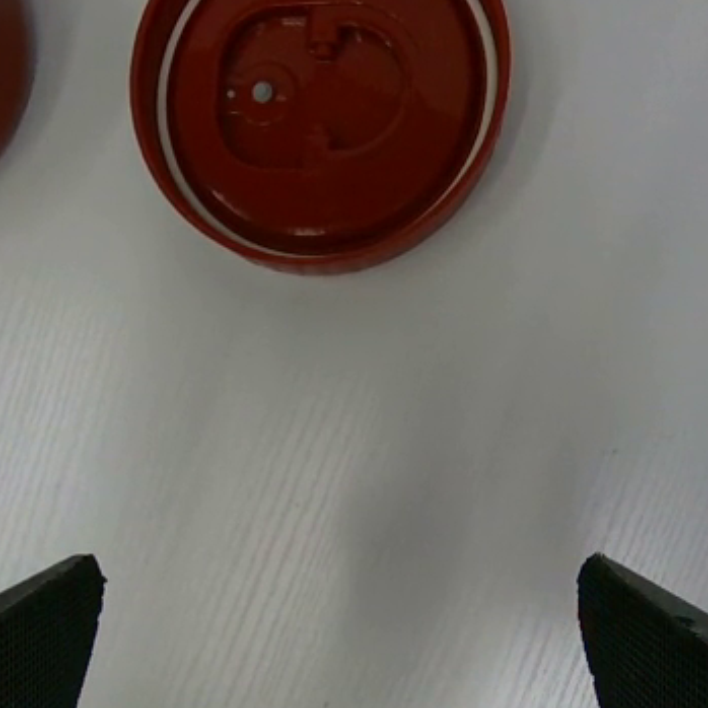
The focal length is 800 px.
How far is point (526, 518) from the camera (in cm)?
24.8
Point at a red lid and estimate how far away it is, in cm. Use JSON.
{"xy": [319, 112], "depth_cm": 24.9}
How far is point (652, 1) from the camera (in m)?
0.240
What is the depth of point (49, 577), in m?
0.130
